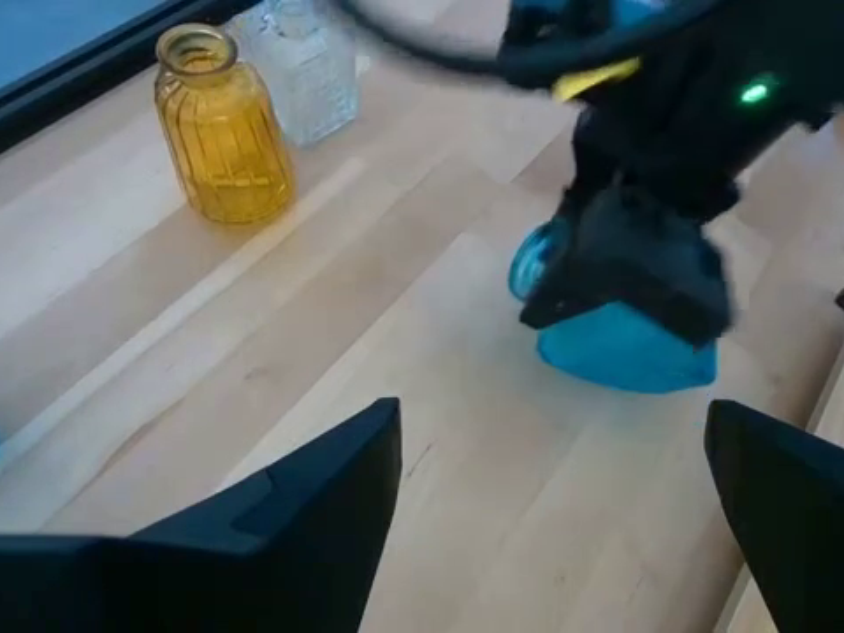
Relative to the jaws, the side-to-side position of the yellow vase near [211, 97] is 6.1 in to the left.
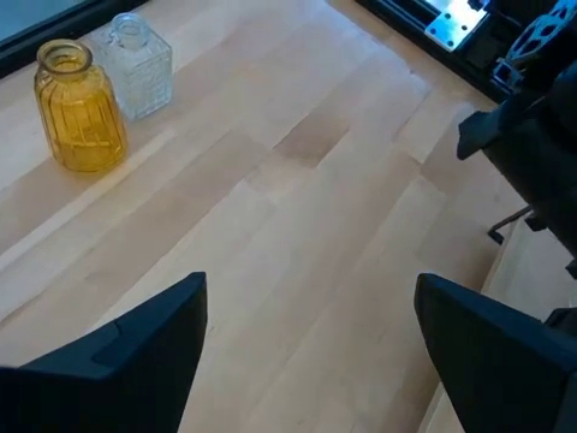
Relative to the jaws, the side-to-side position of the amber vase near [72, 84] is 6.3 in to the left.
